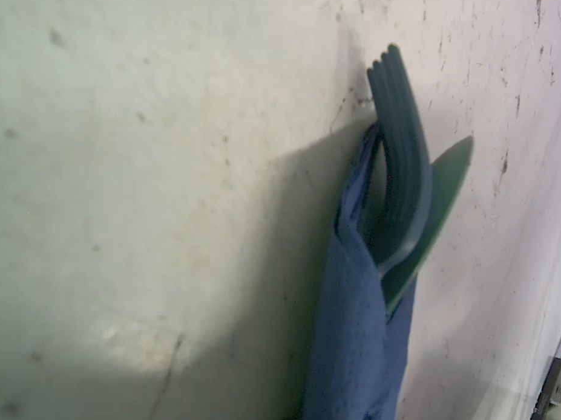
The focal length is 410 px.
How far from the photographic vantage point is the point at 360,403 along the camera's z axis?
0.083 metres

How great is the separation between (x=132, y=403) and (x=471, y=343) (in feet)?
0.604

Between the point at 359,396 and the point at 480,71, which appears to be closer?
the point at 359,396

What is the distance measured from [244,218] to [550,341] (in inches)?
18.11

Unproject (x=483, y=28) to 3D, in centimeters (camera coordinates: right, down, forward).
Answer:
(8.8, -7.3, 17.0)

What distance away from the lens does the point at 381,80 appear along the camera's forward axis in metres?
0.098

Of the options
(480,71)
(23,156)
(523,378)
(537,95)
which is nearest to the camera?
(23,156)

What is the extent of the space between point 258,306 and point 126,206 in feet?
0.119

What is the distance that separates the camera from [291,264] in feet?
0.309

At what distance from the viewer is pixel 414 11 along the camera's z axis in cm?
12.3

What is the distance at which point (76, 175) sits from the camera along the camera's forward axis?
0.059m

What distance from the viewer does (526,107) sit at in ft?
0.778

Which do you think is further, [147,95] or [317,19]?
[317,19]

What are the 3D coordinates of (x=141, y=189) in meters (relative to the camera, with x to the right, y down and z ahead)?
(-0.021, -0.003, 0.065)

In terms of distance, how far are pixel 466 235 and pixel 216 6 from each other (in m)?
0.151

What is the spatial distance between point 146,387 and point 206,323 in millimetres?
14

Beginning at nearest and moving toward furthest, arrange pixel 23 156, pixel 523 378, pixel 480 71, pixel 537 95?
pixel 23 156 → pixel 480 71 → pixel 537 95 → pixel 523 378

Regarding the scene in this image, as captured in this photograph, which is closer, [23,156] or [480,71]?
[23,156]

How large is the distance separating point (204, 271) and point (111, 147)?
0.026 m

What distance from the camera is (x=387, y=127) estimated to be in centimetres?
9.8

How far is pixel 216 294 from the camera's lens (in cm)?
7.9

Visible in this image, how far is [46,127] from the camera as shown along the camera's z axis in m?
0.055

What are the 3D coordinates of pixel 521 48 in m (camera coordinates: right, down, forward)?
(0.133, -0.083, 0.215)
